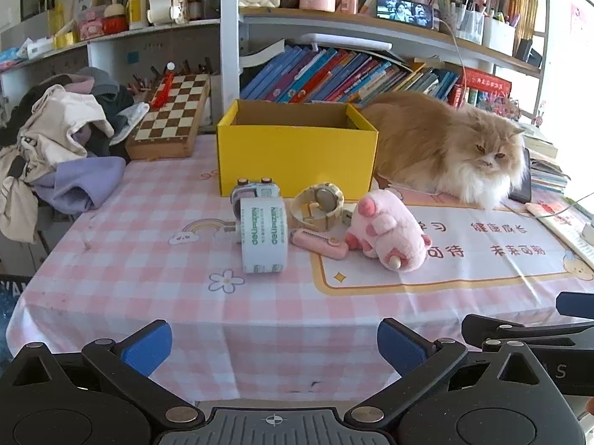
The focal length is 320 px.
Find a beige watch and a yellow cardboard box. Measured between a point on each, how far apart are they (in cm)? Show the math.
Beige watch: at (327, 194), depth ≈ 44.4 cm
Yellow cardboard box: at (301, 146), depth ≈ 44.5 cm
Gap across the image ≈ 8.0 cm
Depth gap = 44.5 − 44.4 = 0.1 cm
Distance = √(gap across the image² + depth gap²) = √(8.0² + 0.1²) = 8.0 cm
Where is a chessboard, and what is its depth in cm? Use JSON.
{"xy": [172, 125], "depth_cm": 62.9}
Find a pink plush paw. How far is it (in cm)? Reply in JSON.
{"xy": [365, 206], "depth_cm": 33.9}
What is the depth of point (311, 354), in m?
0.326
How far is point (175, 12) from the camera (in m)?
0.546
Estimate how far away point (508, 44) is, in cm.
57.7
